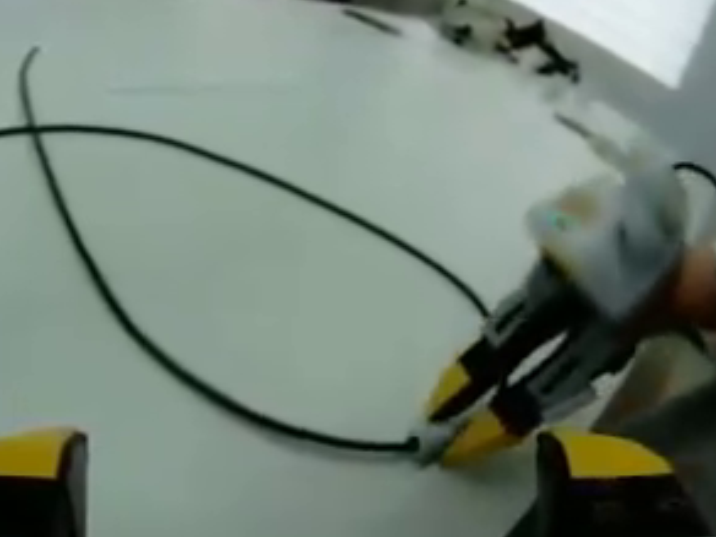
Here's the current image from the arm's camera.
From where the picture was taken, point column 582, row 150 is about 41.7 inches away.
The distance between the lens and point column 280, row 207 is 18.2 inches.
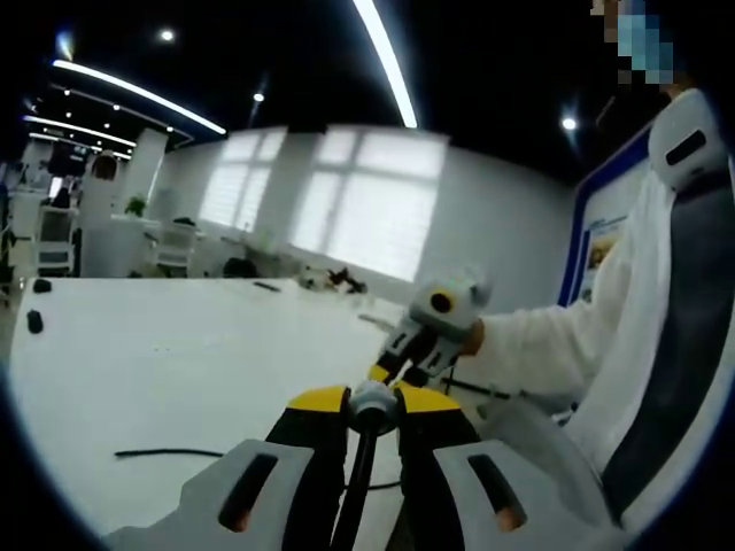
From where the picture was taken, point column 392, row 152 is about 99.2 inches away.
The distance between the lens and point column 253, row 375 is 19.8 inches.
